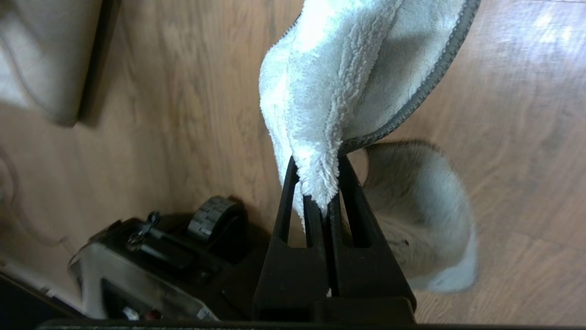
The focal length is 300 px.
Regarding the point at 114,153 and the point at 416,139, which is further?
the point at 114,153

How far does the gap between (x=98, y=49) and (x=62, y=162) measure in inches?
16.56

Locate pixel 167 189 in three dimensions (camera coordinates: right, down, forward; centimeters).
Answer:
(-31.8, 5.6, 73.8)

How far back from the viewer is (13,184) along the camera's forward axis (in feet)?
3.367

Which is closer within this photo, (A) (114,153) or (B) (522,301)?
(B) (522,301)

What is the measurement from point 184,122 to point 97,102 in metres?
0.244

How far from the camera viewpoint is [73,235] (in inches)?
39.70

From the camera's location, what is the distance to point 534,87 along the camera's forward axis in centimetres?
36.2

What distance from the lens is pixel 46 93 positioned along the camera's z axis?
590mm

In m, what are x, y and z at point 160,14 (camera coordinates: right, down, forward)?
(-0.238, -0.271, 0.520)

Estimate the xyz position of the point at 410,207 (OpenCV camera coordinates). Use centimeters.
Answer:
(19.3, 6.8, 48.8)

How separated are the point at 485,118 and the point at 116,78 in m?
0.697

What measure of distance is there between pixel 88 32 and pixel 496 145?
0.715 metres

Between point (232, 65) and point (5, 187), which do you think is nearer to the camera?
point (232, 65)

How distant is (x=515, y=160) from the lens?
1.336ft

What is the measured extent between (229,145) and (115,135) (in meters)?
0.325

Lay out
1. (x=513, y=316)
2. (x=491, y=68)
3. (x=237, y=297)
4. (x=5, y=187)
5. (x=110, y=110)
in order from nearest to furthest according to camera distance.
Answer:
(x=491, y=68) → (x=237, y=297) → (x=513, y=316) → (x=110, y=110) → (x=5, y=187)

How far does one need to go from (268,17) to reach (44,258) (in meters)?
1.361

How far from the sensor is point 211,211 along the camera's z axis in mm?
576

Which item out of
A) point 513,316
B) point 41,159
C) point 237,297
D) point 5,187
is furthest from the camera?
point 5,187

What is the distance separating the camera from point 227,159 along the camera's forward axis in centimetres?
62.2

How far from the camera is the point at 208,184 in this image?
2.226ft

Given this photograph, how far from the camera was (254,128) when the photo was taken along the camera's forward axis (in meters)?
0.557
